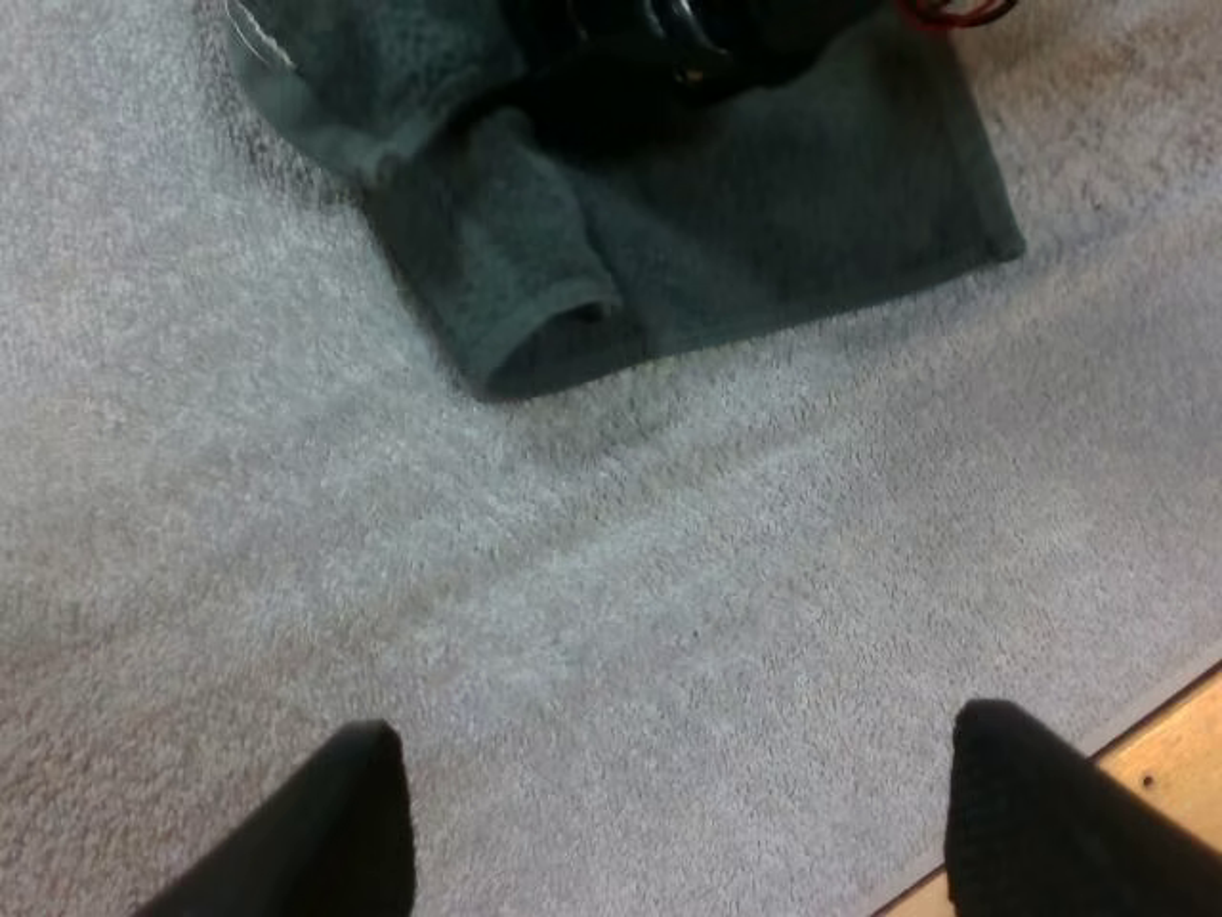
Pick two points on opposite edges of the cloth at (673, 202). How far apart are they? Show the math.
Real size ≈ 21.0 cm
Endpoints: (368, 197), (1008, 208)
Size in pixels = sqrt((1008 - 368)^2 + (208 - 197)^2) = 640 px
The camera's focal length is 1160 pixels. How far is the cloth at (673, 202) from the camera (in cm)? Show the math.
Depth = focal length * real size / size in pixels = 1160 * 21.0 / 640 = 38.1 cm
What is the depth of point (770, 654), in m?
0.35
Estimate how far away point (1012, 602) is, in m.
0.37
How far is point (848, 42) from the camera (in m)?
0.39
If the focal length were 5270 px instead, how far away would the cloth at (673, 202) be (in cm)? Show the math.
Depth = focal length * real size / size in pixels = 5270 * 21.0 / 640 = 172.9 cm
